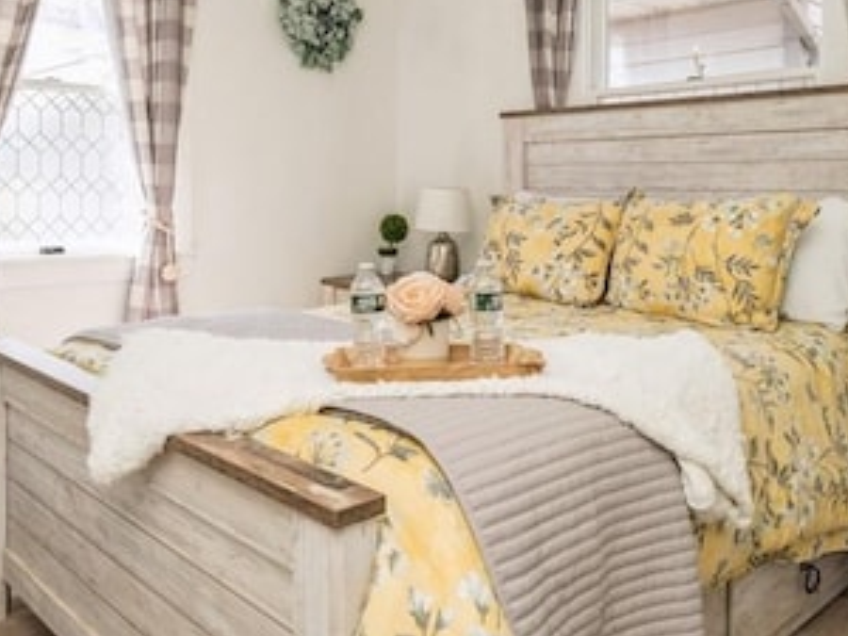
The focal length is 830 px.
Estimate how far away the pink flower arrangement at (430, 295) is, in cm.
169.5
